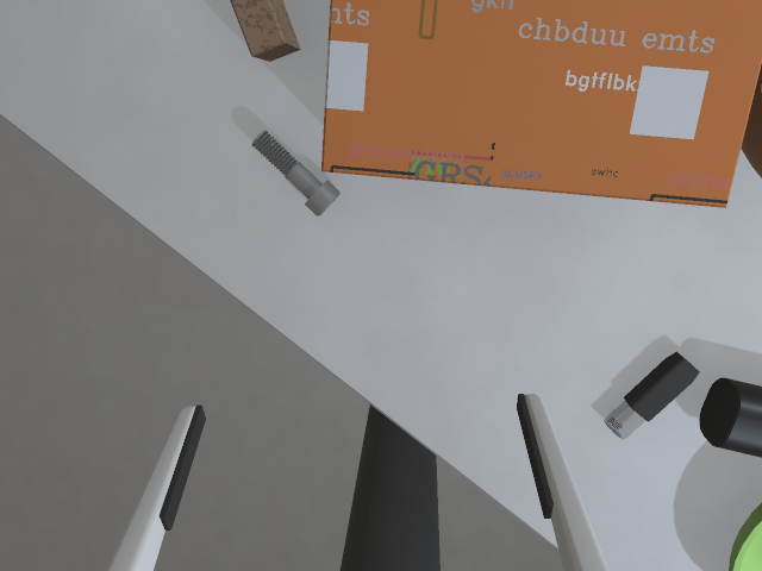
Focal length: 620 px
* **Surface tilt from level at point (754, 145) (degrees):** 86
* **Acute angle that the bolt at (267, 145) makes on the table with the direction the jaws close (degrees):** 46
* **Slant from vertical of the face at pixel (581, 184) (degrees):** 90
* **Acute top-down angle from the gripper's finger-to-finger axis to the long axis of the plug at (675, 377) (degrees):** 48
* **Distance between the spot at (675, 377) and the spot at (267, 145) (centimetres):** 21.8
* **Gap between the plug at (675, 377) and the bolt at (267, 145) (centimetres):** 17.2
